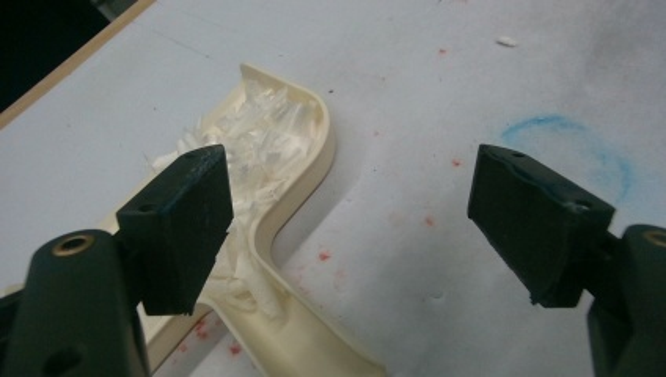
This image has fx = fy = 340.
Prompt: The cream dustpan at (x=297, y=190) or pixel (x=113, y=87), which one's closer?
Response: The cream dustpan at (x=297, y=190)

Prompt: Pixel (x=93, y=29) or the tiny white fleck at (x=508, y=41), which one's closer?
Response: The tiny white fleck at (x=508, y=41)

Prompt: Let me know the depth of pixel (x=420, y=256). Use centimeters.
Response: 13.2 cm

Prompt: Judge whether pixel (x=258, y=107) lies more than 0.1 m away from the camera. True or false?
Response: True

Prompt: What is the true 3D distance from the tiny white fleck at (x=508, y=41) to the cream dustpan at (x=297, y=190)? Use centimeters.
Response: 13.0 cm

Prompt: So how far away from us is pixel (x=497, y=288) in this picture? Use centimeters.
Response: 11.8 cm

